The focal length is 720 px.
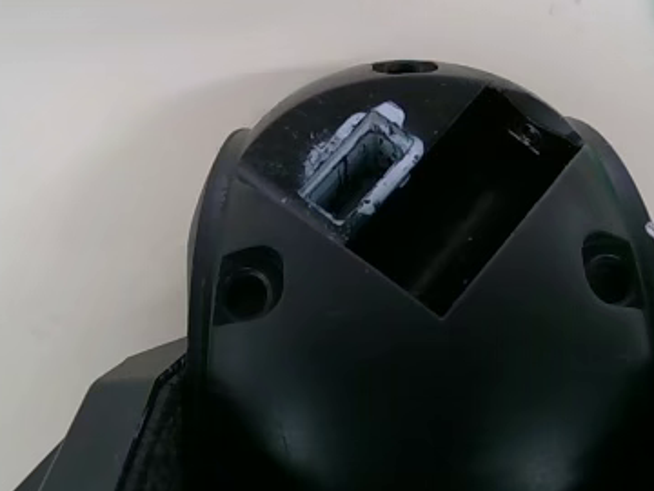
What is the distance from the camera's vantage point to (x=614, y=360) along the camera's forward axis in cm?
7.5

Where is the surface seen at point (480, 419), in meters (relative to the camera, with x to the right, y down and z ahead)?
(0.016, 0.018, 0.072)

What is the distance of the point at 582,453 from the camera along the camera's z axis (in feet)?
0.237

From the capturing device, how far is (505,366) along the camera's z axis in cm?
7.4

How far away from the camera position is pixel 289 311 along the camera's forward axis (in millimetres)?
77

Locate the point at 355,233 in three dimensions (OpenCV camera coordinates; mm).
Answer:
(3, -1, 81)

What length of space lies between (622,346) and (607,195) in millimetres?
19

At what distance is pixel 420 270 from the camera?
80 mm

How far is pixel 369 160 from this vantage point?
0.085 metres

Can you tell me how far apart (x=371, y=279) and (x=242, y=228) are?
16mm

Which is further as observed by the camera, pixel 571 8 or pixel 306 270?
pixel 571 8

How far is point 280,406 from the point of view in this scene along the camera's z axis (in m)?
0.074

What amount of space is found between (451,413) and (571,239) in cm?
2.5

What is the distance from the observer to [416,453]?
72 mm

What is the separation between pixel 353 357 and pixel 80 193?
0.063 m

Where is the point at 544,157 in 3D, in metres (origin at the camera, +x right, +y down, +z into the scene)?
(0.027, -0.011, 0.088)

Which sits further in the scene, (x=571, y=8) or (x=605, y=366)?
(x=571, y=8)

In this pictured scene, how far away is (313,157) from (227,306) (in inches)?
0.80

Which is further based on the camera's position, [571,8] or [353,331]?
[571,8]

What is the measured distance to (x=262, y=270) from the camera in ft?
0.263

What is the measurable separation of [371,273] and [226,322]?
0.66 inches
